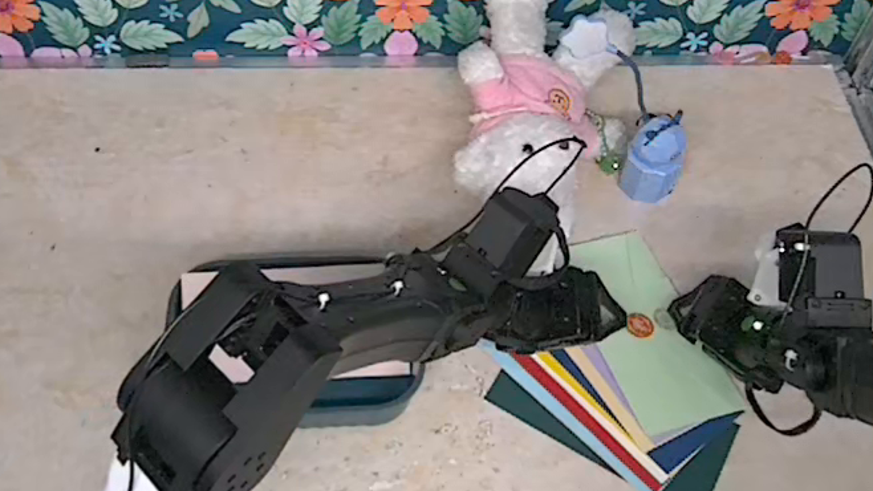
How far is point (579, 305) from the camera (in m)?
0.86
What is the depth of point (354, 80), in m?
1.21
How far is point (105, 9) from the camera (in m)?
1.20
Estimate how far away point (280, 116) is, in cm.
117.7
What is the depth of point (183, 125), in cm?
116.8
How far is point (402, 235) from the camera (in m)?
1.06
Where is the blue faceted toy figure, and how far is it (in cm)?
(658, 143), 103.4 cm
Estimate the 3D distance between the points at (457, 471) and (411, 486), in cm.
4.4
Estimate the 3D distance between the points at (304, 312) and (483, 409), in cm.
38.8
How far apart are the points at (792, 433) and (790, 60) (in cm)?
61.3
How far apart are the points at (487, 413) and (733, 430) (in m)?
0.23
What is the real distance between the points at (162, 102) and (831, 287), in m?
0.77
